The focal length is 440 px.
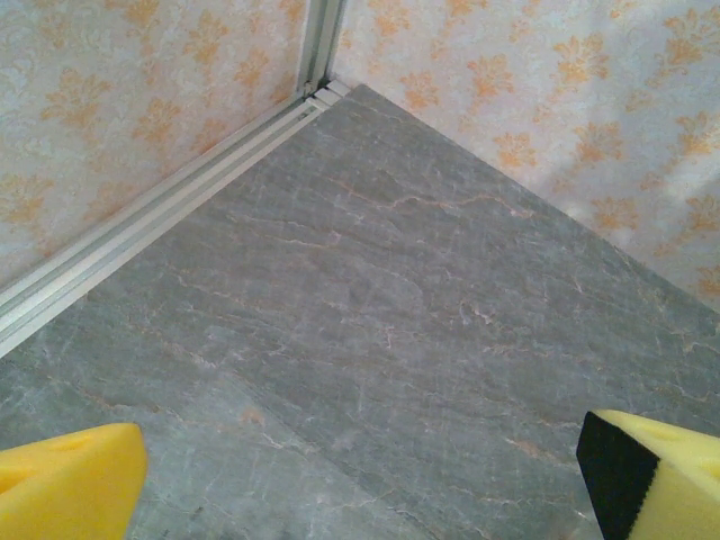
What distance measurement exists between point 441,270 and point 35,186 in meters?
0.375

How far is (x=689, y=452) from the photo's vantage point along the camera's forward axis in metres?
0.070

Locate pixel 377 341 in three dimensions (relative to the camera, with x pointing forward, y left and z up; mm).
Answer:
(404, -21, -64)

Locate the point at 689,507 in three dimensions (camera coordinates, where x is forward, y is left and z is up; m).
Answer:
(0.064, -0.049, -0.034)

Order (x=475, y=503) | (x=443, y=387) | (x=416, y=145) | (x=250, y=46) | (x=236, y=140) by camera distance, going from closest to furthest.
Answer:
1. (x=475, y=503)
2. (x=443, y=387)
3. (x=250, y=46)
4. (x=236, y=140)
5. (x=416, y=145)

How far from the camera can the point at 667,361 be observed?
478 millimetres

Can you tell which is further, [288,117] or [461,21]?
[288,117]

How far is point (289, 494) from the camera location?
1.055 feet

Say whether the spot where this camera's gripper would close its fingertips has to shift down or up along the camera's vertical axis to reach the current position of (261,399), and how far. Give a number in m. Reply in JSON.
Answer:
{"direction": "down", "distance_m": 0.068}

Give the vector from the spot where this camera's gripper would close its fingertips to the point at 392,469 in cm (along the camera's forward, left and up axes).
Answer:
(25.5, -2.8, -12.2)

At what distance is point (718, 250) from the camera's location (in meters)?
0.494

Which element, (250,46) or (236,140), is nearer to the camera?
(250,46)

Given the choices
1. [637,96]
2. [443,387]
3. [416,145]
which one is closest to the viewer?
[443,387]

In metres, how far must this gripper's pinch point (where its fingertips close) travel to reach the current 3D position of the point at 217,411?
0.278

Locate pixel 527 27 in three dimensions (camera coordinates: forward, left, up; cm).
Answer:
(45.6, -18.0, 25.3)

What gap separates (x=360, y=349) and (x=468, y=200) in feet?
0.804

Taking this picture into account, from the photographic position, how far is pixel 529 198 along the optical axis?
56.4 centimetres

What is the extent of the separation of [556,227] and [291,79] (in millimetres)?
401

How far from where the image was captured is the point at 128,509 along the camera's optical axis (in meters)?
0.089

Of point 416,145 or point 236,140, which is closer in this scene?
point 236,140

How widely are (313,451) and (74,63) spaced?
0.342m

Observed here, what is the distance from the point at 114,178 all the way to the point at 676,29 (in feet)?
1.777

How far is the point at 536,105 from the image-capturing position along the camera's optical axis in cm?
50.2

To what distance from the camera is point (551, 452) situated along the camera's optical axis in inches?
15.31

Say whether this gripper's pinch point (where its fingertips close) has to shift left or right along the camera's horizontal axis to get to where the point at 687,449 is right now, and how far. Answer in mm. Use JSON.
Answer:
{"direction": "right", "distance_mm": 53}

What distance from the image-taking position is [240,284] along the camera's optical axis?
40.1 centimetres

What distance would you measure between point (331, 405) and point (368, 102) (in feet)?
1.314
